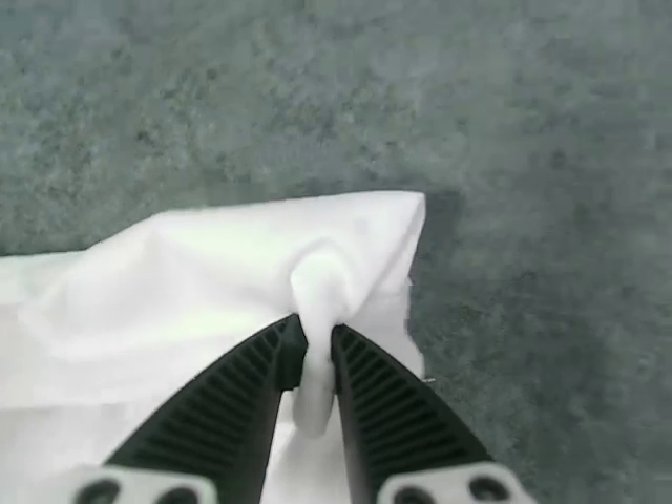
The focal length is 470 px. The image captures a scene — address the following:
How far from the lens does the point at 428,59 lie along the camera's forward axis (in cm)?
18.4

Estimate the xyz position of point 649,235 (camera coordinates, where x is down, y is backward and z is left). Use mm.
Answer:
(-7, -197, -125)

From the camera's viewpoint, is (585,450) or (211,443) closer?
(211,443)

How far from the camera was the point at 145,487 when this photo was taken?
0.234 feet

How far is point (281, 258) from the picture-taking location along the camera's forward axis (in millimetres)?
143

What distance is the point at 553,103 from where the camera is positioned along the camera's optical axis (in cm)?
19.1

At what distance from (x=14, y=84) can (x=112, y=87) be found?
34mm

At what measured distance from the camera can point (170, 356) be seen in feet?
0.50

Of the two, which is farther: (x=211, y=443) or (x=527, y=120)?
(x=527, y=120)

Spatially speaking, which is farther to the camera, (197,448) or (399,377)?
(399,377)

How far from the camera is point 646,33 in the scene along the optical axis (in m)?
0.19

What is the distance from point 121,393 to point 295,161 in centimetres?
10.0

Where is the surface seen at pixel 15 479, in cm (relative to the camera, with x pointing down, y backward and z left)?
(7.5, -15.4, 10.9)

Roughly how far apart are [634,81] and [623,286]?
8.4 cm

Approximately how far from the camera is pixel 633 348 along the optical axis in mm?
197

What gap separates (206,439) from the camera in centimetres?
8.7

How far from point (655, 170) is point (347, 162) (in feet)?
0.42
